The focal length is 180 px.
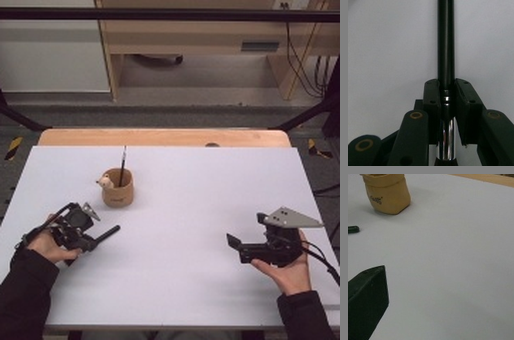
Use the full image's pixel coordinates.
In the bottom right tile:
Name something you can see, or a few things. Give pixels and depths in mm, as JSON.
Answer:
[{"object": "holder", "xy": [386, 190], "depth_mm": 331}]

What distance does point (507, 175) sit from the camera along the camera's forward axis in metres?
1.405

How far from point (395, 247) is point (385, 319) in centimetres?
12.3

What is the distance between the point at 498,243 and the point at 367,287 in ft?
0.753

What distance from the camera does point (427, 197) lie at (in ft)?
1.298

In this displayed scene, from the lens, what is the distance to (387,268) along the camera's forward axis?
0.264 metres

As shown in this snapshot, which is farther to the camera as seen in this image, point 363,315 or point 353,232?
point 353,232

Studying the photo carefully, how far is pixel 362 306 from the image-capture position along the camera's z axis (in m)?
0.073

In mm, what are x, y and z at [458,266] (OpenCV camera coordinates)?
(40, 13, 244)

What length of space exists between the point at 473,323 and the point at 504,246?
0.430 feet

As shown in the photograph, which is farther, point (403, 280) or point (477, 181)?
point (477, 181)

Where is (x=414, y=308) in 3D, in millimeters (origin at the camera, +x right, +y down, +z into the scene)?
(-19, 61, 210)

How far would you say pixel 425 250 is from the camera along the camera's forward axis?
27.8 centimetres

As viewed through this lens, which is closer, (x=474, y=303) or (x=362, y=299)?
(x=362, y=299)

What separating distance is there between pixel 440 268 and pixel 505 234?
121mm

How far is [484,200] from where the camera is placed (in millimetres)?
354

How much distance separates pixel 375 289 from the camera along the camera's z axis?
8.3 centimetres

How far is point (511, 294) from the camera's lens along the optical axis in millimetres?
200
